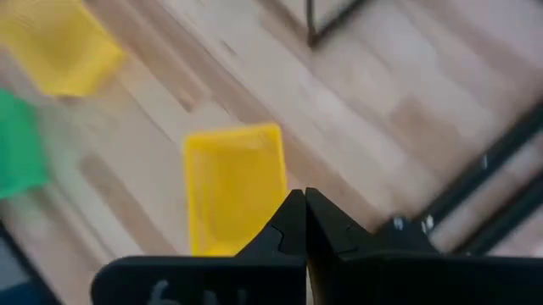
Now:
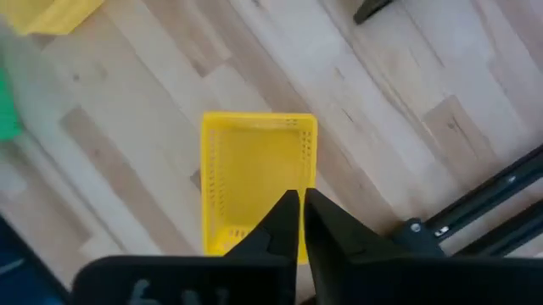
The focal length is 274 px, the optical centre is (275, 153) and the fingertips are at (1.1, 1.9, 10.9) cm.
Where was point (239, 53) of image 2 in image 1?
[221, 92]
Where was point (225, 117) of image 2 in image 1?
[205, 139]
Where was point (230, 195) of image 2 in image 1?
[218, 211]
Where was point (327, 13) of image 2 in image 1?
[288, 49]
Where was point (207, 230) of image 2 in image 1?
[195, 246]
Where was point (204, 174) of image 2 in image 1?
[190, 192]
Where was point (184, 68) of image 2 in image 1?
[175, 108]
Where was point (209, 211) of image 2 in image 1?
[197, 226]
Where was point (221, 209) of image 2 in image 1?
[209, 226]
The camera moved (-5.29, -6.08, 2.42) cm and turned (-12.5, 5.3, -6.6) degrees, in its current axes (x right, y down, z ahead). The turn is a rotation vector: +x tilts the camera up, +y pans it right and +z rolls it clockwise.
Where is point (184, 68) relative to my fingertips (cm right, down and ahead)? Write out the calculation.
Same point in image 1: (175, 108)
Lens distortion: small
With the camera's turn undone = (175, 108) rotated by (12.5, -5.3, 6.6) degrees = (147, 26)
Parallax in y = 26 - 68 = -42 px
Pixels from centre = 26 - 153 = -127 px
Depth = (focal length * move down - pixels from centre * move ahead) / parallax = (274 * (-6.08) - (-127) * 2.42) / (-42) = (-1665.92 - (-307.34)) / (-42) = -1358.58 / (-42) = 32.3 cm
Right of the camera: about -10.8 cm
Down from the camera: about -10.2 cm
Offset = (right, down, depth) - fingertips = (-10.8, -10.2, 32.3) - (1.1, 1.9, 10.9) = (-11.9, -12.1, 21.4) cm
Between the fingers? no
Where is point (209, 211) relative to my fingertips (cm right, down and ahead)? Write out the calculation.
Same point in image 1: (197, 226)
Lens distortion: small
With the camera's turn undone = (197, 226) rotated by (12.5, -5.3, 6.6) degrees = (167, 155)
Parallax in y = 155 - 211 = -56 px
Pixels from centre = 155 - 153 = 2 px
Depth = (focal length * move down - pixels from centre * move ahead) / parallax = (274 * (-6.08) - 2 * 2.42) / (-56) = (-1665.92 - 4.84) / (-56) = -1670.76 / (-56) = 29.8 cm
Right of the camera = (x - centre x) * depth / focal length = (209 - 275) * 29.8 / 274 = -7.2 cm
Down from the camera = (y - centre y) * depth / focal length = (211 - 153) * 29.8 / 274 = 6.3 cm
Offset = (right, down, depth) - fingertips = (-7.2, 6.3, 29.8) - (1.1, 1.9, 10.9) = (-8.3, 4.4, 18.9) cm
Between the fingers? no
